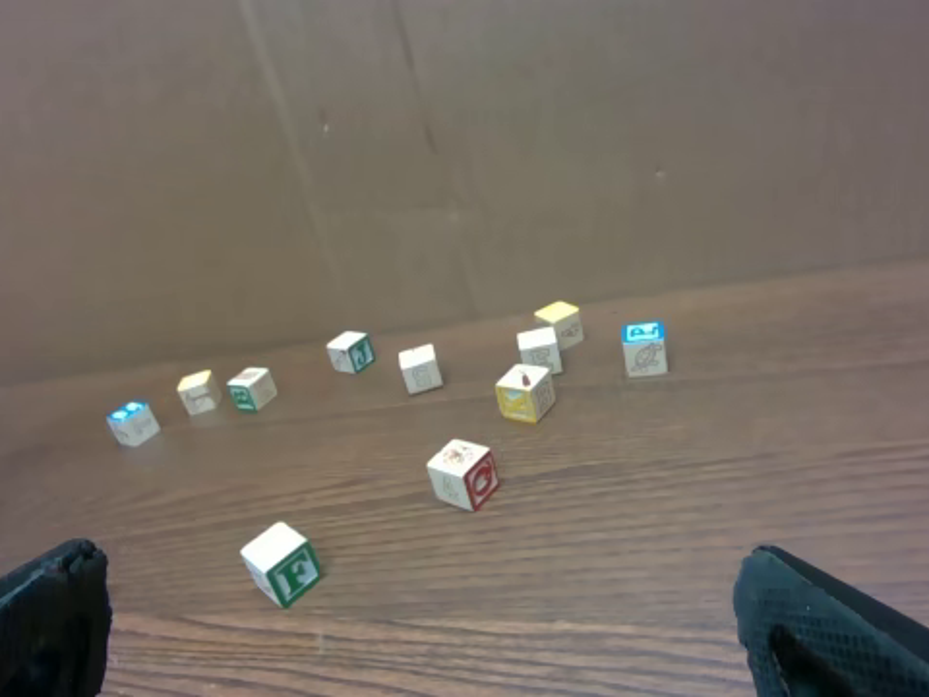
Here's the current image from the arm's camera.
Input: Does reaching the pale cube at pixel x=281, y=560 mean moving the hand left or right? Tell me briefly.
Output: Left, judging by the image.
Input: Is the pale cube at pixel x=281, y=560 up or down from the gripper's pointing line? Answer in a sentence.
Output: You'd move down.
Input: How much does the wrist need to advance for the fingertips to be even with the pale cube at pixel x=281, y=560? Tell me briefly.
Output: Roughly 0.195 metres ahead of the tips.
